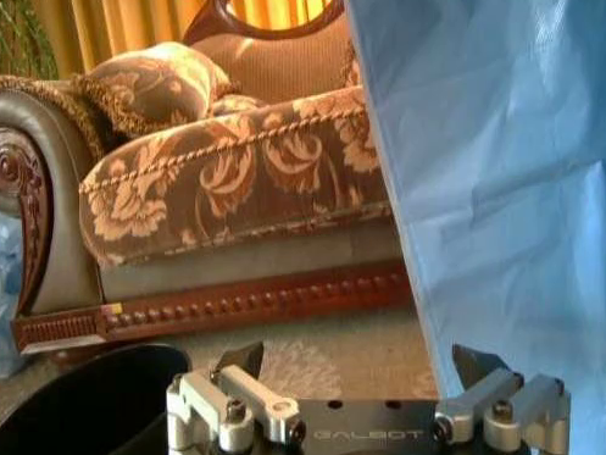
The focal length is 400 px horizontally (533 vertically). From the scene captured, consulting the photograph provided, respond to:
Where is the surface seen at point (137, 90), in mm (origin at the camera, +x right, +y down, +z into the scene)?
(-441, -274, 1094)

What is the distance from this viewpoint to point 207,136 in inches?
37.04

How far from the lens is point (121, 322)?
1089 mm

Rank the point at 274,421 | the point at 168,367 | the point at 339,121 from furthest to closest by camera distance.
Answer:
1. the point at 339,121
2. the point at 168,367
3. the point at 274,421

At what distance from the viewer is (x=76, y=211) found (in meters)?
1.038

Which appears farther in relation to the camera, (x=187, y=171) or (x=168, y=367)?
(x=187, y=171)

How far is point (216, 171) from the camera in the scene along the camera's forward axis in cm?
91.7

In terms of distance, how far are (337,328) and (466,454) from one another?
3.160 feet

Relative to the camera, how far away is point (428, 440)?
0.133 metres

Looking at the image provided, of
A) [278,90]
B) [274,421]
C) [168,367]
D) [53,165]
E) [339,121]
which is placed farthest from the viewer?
[278,90]

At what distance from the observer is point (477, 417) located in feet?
0.448

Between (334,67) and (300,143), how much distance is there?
92.1cm

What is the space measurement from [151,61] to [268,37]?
751 mm

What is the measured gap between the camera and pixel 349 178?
864 mm

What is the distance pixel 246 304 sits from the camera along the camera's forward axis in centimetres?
104.2

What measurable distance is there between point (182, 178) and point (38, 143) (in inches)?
15.75

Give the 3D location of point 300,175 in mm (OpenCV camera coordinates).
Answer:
(-4, -87, 883)

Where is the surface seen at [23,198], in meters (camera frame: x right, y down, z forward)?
(-0.701, -0.056, 1.051)

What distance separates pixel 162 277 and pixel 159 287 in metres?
0.030

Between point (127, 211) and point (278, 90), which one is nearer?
point (127, 211)

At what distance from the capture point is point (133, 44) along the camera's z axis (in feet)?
8.614

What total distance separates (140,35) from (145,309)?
197.7cm
